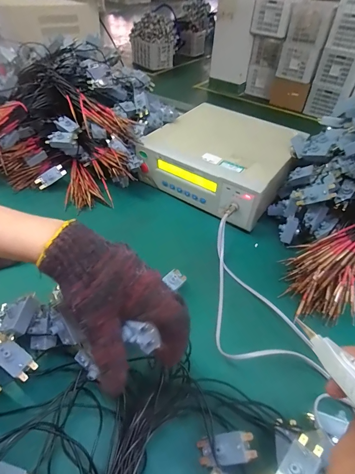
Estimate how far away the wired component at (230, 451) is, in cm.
32.1
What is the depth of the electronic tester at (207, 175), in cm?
70.8
